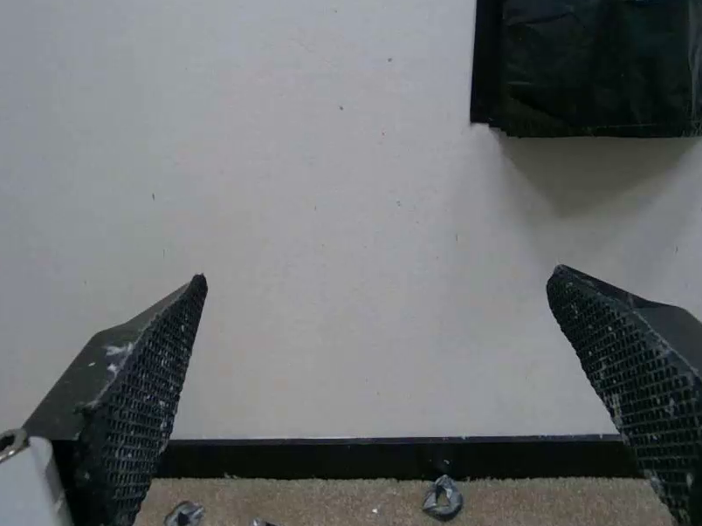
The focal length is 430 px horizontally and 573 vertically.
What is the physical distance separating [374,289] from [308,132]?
183mm

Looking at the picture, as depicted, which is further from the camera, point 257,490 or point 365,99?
point 257,490

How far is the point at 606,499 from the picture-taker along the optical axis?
618 millimetres

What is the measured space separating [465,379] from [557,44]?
0.35 m

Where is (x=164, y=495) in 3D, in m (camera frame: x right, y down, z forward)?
(-0.289, 0.270, 0.657)

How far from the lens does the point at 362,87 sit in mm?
528

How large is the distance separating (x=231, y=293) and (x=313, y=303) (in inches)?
4.59

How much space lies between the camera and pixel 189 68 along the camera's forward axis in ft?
1.75

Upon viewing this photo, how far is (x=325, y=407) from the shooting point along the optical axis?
25.54 inches

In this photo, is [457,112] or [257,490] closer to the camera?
[457,112]

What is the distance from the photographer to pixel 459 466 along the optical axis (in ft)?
2.15

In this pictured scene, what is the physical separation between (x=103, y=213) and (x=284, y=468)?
39.1cm

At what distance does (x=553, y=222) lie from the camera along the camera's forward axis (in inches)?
21.85

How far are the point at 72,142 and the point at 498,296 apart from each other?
59.9cm

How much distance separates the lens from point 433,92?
0.53 meters

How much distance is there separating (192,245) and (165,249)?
0.132 feet

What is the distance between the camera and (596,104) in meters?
0.44

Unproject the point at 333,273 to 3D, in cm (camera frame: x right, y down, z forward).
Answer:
(-2.4, 1.1, 59.1)

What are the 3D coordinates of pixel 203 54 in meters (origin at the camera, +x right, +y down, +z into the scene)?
(-0.187, -0.198, 0.528)

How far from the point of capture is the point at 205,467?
0.68 m
